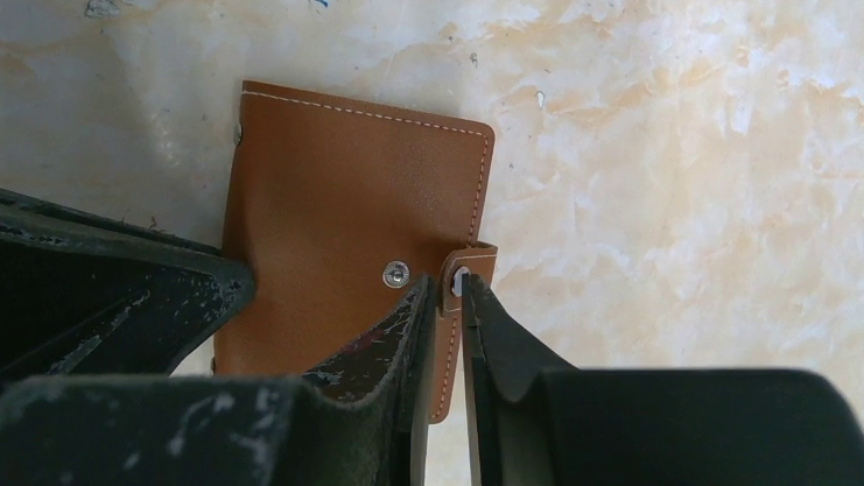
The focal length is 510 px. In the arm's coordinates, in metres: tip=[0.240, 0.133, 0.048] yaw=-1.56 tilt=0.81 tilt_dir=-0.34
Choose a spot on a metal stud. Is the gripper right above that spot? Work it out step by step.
Metal stud: at (395, 270)
Where the gripper would land: (426, 264)
Offset right in the picture ≈ -0.010 m
Offset up in the picture ≈ -0.001 m
Picture right, in the arm's axes = (cos(yaw), sin(yaw)) = (cos(-1.56), sin(-1.56)) = (0.011, -1.000)
Picture up, in the arm's axes = (-sin(yaw), cos(yaw)) = (1.000, 0.011)
Move = offset right * picture right + offset up * picture up = -0.010 * (0.011, -1.000) + (-0.001) * (1.000, 0.011) = (-0.001, 0.010) m
Target = tip + move = (0.240, 0.133) + (-0.001, 0.010) = (0.239, 0.143) m
Distance to move = sqrt((-0.001)^2 + 0.010^2) = 0.010 m
Lined up (within 0.02 m)? 0.010 < 0.02, so yes
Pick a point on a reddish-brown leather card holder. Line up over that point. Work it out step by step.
Reddish-brown leather card holder: at (358, 180)
Where the gripper would land: (426, 264)
Offset right in the picture ≈ -0.022 m
Offset up in the picture ≈ 0.029 m
Picture right, in the arm's axes = (cos(yaw), sin(yaw)) = (cos(-1.56), sin(-1.56)) = (0.011, -1.000)
Picture up, in the arm's axes = (-sin(yaw), cos(yaw)) = (1.000, 0.011)
Move = offset right * picture right + offset up * picture up = -0.022 * (0.011, -1.000) + 0.029 * (1.000, 0.011) = (0.029, 0.022) m
Target = tip + move = (0.240, 0.133) + (0.029, 0.022) = (0.269, 0.155) m
Distance to move = sqrt(0.029^2 + 0.022^2) = 0.036 m
Lined up before the move (within 0.02 m)? 0.036 >= 0.02, so no
